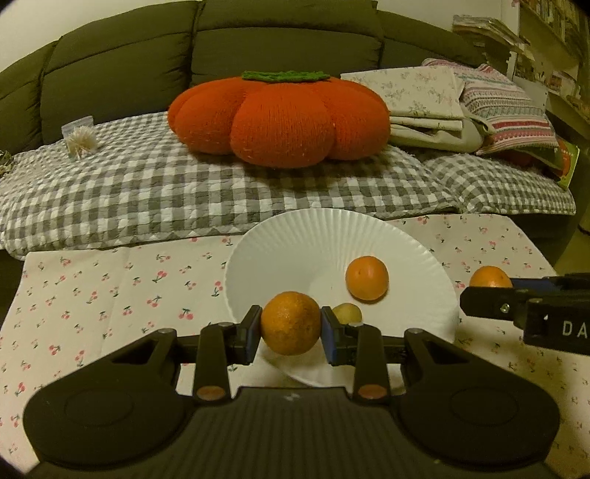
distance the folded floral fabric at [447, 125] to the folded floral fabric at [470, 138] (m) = 0.070
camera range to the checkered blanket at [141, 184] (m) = 0.320
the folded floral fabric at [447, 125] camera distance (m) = 0.471
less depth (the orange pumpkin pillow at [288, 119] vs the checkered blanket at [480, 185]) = orange pumpkin pillow
